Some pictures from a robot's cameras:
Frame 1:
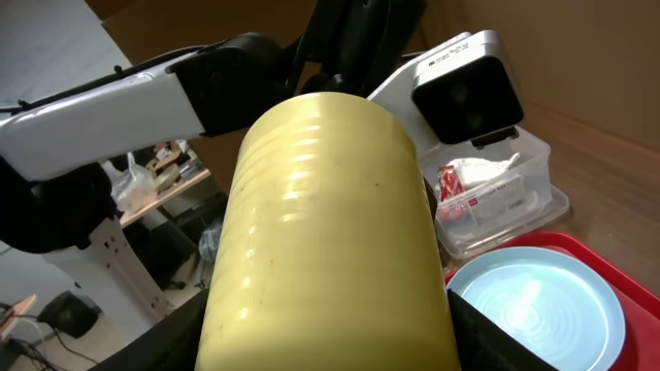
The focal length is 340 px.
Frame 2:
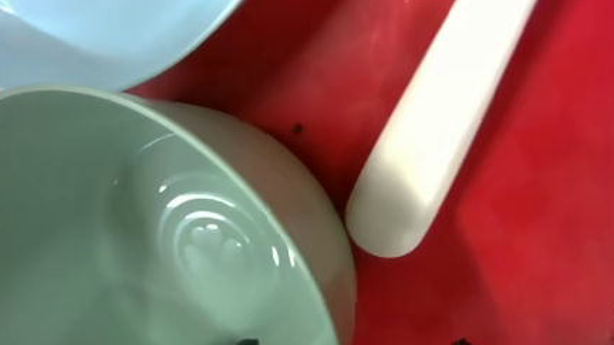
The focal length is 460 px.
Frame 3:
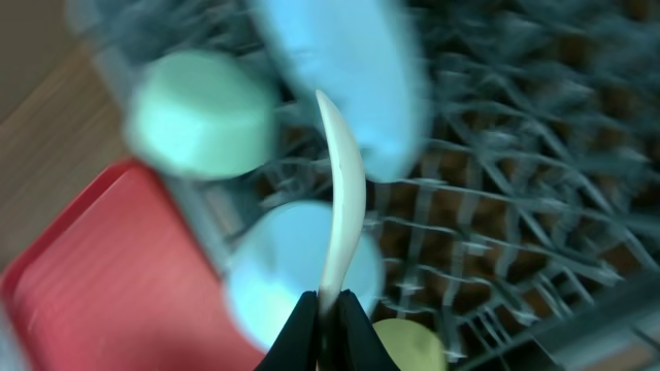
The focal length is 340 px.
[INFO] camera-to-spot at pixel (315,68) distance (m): 0.30
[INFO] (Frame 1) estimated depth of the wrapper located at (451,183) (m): 0.61
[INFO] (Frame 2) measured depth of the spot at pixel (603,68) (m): 0.10
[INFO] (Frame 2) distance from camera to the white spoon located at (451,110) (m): 0.10
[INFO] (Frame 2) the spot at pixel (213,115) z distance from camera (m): 0.12
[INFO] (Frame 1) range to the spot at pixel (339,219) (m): 0.07
